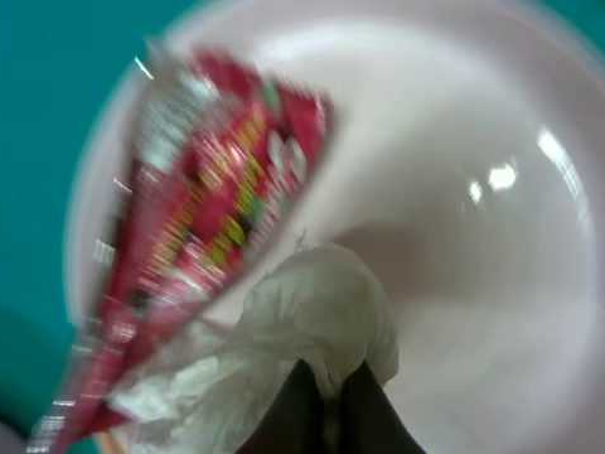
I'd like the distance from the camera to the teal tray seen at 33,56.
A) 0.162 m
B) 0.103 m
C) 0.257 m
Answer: A)
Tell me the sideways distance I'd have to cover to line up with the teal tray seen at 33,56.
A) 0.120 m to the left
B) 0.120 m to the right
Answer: A)
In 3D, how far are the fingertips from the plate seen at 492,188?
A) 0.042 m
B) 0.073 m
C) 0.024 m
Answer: B)
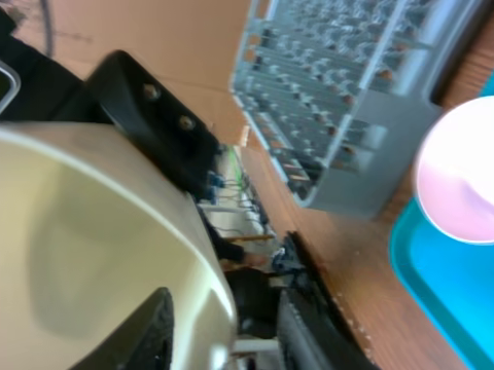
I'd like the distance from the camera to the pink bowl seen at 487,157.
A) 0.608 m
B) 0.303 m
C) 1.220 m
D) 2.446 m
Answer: B)
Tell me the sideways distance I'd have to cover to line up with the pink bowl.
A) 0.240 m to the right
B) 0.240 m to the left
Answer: A)
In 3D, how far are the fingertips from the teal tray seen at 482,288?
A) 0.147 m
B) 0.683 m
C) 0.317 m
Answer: C)
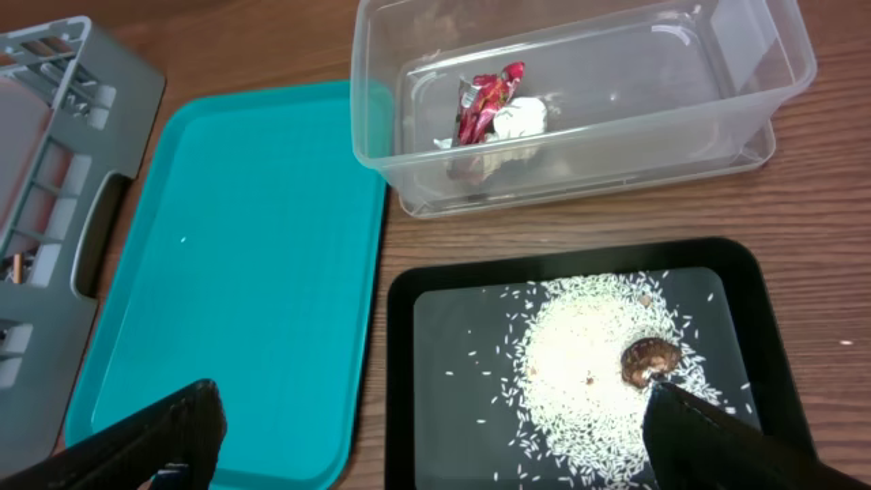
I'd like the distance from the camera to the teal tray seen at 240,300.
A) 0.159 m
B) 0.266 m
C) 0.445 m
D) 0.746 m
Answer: C)
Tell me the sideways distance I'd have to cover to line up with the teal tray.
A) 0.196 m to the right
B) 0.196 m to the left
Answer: B)
